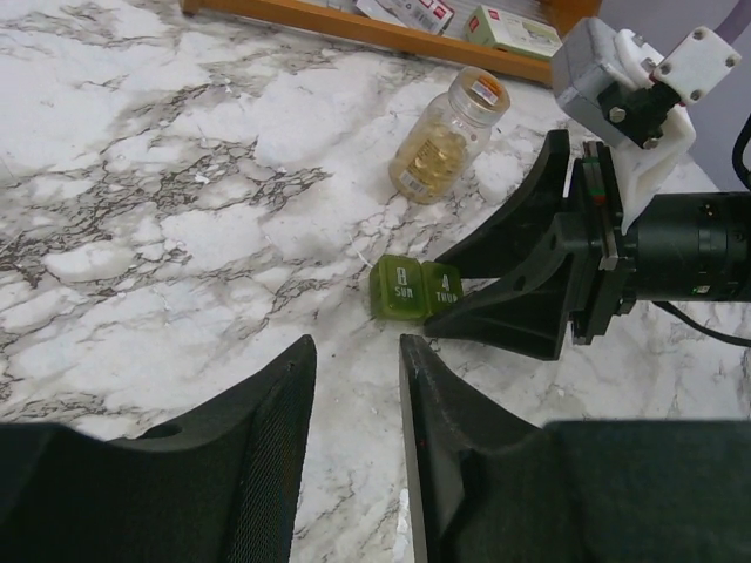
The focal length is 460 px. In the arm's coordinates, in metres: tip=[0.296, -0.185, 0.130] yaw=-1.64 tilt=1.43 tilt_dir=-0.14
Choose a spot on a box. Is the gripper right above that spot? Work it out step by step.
Box: at (412, 291)
Going straight down, the gripper lands at: (275, 428)
Error right in the picture ~ 0.070 m
Error up in the picture ~ 0.083 m
Picture right, in the arm's axes = (cos(yaw), sin(yaw)) = (cos(-1.64), sin(-1.64)) = (-0.069, -0.998)
Picture up, in the arm's axes = (-sin(yaw), cos(yaw)) = (0.998, -0.069)
Move = error right * picture right + error up * picture up = 0.070 * (-0.069, -0.998) + 0.083 * (0.998, -0.069) = (0.078, -0.076) m
New position = tip + move = (0.296, -0.185) + (0.078, -0.076) = (0.374, -0.261) m
Distance to move = sqrt(0.078**2 + (-0.076)**2) = 0.109 m
Lined up (within 0.02 m)? 0.109 >= 0.02, so no
